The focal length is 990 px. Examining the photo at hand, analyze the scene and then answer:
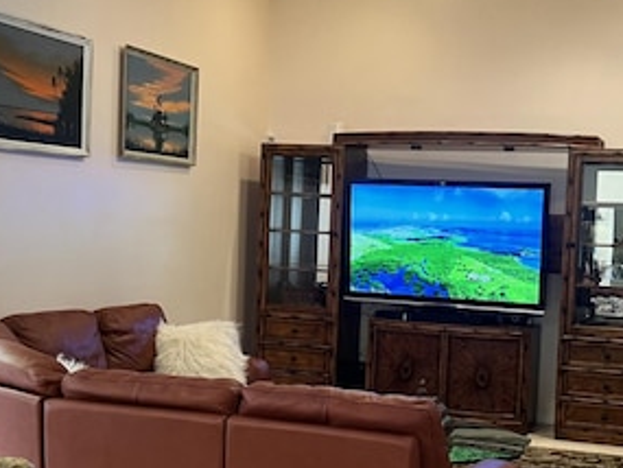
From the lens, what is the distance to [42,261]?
5.22 meters

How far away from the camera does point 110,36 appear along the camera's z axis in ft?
18.7

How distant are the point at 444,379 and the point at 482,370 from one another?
0.26 metres

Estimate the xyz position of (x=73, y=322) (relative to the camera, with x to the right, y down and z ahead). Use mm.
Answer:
(-1225, 459, 5143)

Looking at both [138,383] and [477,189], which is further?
[477,189]

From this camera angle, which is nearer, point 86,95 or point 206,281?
point 86,95

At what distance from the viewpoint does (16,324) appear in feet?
15.7

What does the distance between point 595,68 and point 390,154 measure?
1.58 m

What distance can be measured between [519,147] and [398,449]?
4.37 m

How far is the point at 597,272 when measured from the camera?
6.48 metres

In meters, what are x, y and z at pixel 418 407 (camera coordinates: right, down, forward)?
(0.33, 0.53, 3.00)

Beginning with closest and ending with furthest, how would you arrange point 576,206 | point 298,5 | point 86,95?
1. point 86,95
2. point 576,206
3. point 298,5

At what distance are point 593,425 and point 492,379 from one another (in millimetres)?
728

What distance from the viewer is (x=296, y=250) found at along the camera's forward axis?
7.27m

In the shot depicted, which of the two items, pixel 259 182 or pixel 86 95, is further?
pixel 259 182

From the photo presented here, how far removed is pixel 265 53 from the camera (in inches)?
302

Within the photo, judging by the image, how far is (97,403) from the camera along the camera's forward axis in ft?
11.0

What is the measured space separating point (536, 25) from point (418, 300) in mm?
2118

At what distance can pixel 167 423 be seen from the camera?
3205 millimetres

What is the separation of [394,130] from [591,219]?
5.43ft

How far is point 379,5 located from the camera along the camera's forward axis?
743 cm

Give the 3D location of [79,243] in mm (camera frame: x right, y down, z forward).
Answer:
(-1270, 58, 5505)

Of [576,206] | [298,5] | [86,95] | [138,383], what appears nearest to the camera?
[138,383]
